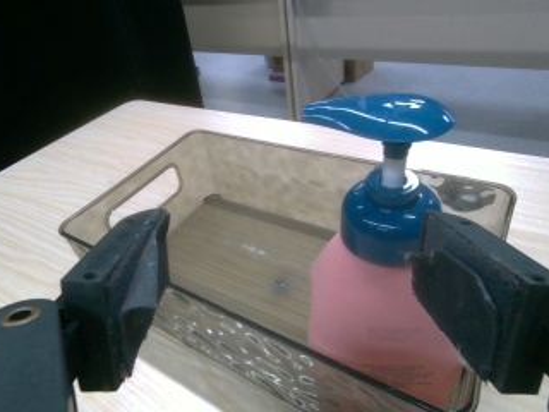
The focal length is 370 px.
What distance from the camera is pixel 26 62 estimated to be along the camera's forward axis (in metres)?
0.95

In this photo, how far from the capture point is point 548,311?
68mm

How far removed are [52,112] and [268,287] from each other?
3.445 feet

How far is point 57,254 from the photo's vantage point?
1.135ft

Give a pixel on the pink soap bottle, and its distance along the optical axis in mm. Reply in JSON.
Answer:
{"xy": [383, 316], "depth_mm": 149}

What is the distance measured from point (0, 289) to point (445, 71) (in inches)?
100.48

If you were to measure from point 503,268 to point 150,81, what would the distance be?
58.32 inches

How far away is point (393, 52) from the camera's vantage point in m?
1.57

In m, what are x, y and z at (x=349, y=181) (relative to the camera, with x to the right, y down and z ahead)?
(0.059, -0.020, 0.299)

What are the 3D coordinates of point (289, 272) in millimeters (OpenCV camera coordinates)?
(11, 53, 302)

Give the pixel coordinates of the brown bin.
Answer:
(115, 210)

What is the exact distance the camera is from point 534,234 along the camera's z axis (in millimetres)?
308

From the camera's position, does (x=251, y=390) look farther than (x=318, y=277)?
Yes

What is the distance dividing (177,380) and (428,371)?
158 mm

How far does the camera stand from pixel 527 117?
1826 millimetres

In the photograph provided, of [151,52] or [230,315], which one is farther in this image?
[151,52]

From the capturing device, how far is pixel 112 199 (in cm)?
28.6

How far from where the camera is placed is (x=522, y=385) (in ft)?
0.24

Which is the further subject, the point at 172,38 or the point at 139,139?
the point at 172,38
